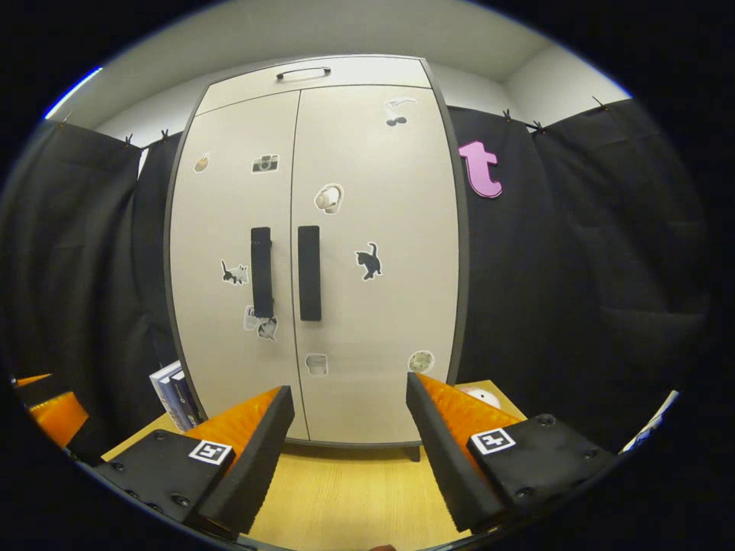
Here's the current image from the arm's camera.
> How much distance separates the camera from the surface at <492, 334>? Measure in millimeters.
944
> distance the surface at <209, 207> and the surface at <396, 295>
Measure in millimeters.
380
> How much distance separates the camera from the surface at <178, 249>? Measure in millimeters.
372
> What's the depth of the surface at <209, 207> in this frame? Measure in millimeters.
368
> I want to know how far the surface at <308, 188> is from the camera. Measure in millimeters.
361
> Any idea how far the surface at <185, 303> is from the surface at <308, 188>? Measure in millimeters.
343
